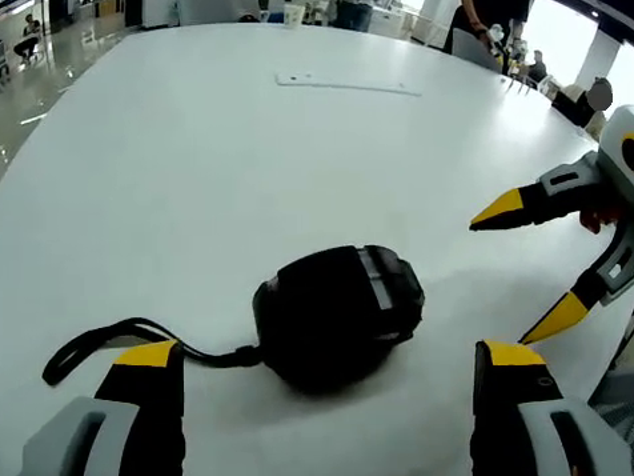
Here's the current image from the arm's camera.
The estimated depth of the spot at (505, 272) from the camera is 246 millimetres.
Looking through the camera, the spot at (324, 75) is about 479 millimetres away.
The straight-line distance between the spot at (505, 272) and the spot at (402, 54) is 833 millimetres.
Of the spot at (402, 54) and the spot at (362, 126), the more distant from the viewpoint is the spot at (402, 54).
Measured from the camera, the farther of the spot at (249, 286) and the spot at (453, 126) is the spot at (453, 126).
